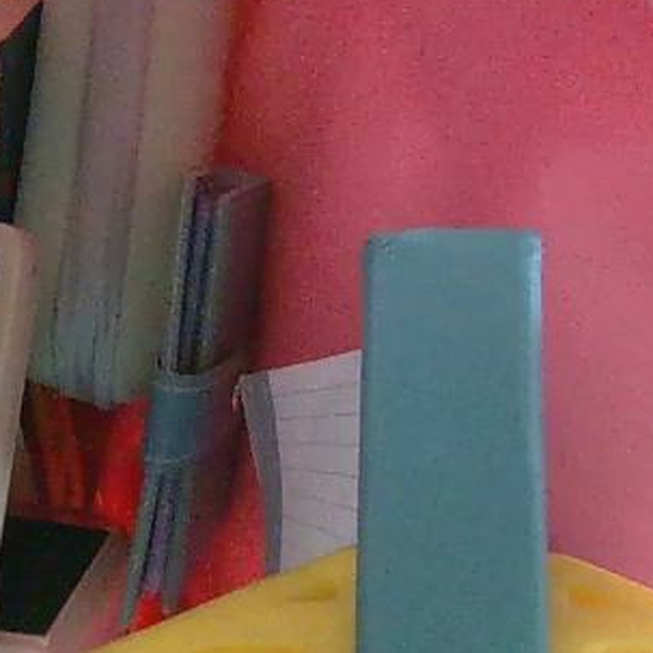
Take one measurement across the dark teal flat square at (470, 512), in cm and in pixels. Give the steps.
True size: about 1.3 cm
Opposite edges: (360, 512), (546, 512)
Apparent size = 546 - 360 = 186 px
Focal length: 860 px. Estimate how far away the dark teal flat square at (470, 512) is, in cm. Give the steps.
Depth = focal length * true size / apparent size = 860 * 1.3 / 186 = 6.0 cm
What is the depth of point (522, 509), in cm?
6.0
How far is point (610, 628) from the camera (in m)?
0.073
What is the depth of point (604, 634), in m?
0.072
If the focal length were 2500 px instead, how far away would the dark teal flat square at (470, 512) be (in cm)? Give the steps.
Depth = focal length * true size / apparent size = 2500 * 1.3 / 186 = 17.5 cm
